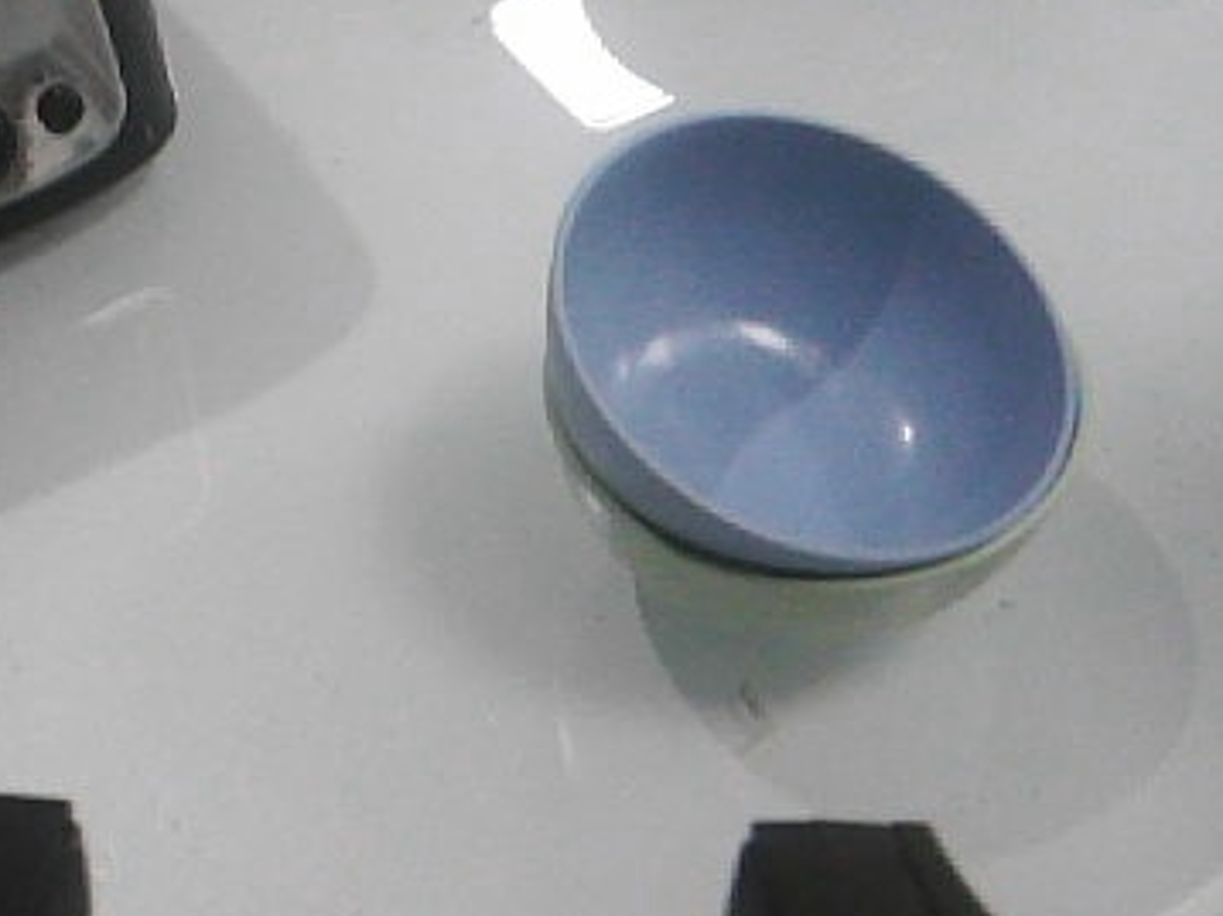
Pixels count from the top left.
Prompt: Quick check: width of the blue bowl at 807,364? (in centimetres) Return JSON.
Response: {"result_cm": 13.0}

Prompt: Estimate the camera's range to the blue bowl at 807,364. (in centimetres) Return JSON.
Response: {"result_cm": 47.9}

